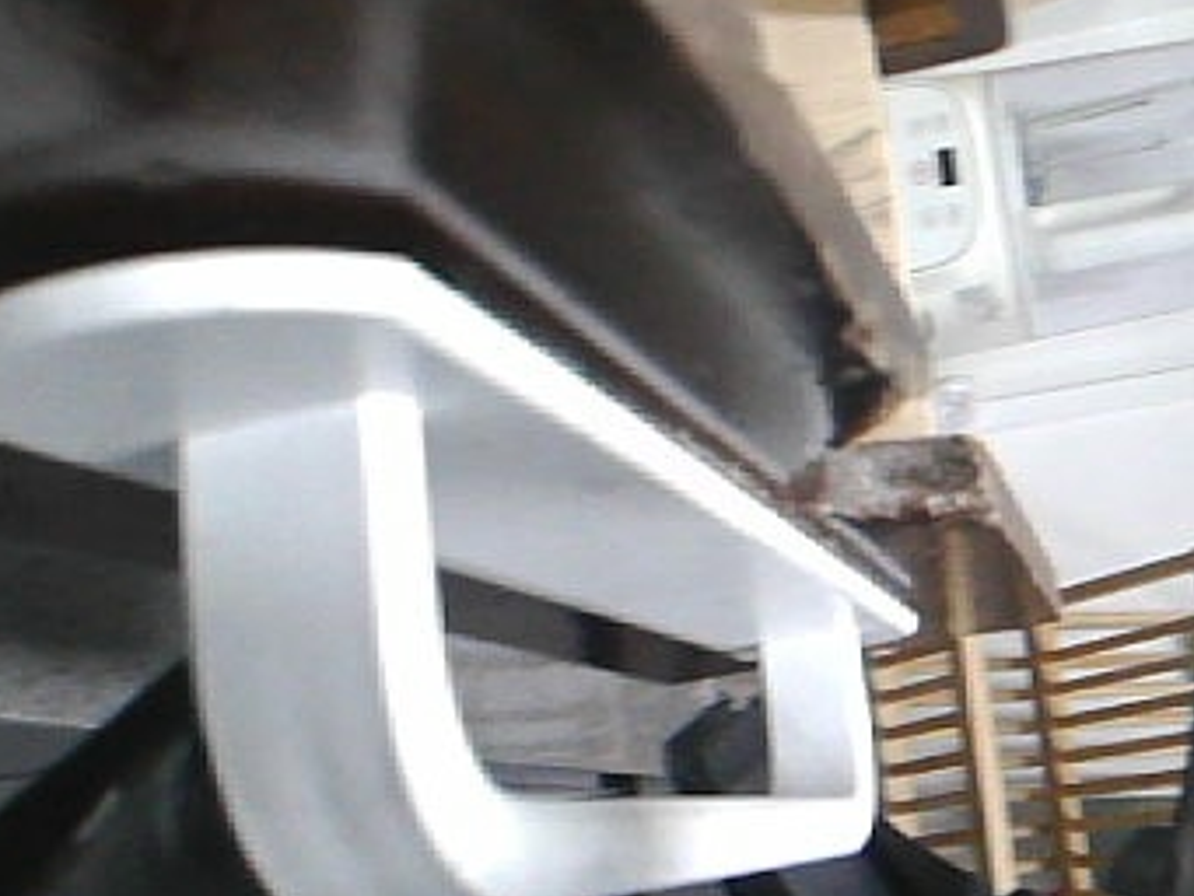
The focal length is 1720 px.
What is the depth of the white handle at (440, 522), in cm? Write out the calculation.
Physical span ~ 2.8 cm
Endpoints: (231, 817), (554, 364)
Apparent span = sqrt((554 - 231)**2 + (817 - 364)**2) = 556 px
Depth = focal length * physical span / apparent span = 1720 * 2.8 / 556 = 8.7 cm
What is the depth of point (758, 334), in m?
0.113
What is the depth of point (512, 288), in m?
0.095
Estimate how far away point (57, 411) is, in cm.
8.6
